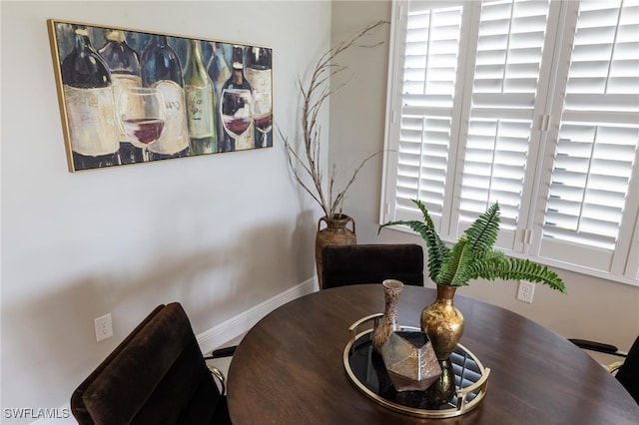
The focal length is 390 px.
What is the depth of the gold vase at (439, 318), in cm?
110.2
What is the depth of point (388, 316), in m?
1.14
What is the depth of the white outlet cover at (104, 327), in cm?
178.7
